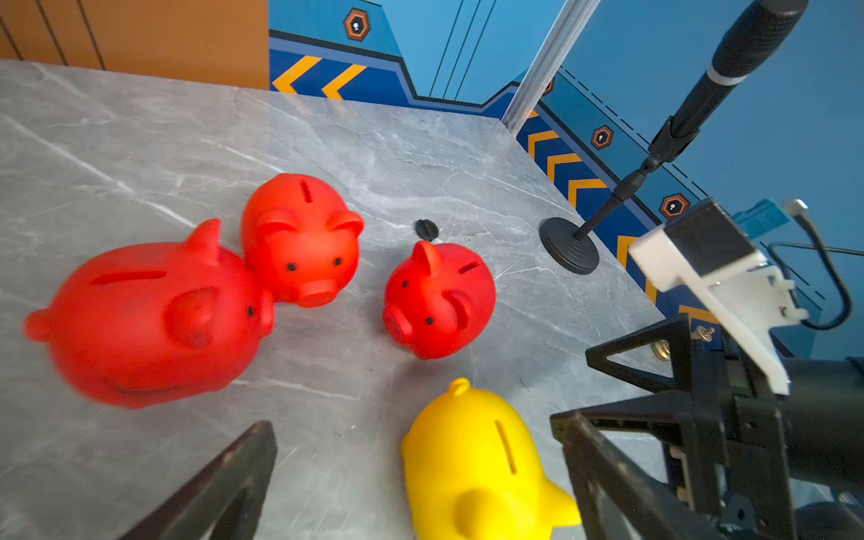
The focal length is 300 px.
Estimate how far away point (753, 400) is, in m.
0.139
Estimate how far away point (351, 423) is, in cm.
26.9
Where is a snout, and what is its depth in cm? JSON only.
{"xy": [397, 325], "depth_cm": 27.2}
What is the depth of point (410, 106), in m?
0.668
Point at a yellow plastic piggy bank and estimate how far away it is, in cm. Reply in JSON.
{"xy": [481, 492], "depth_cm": 18.5}
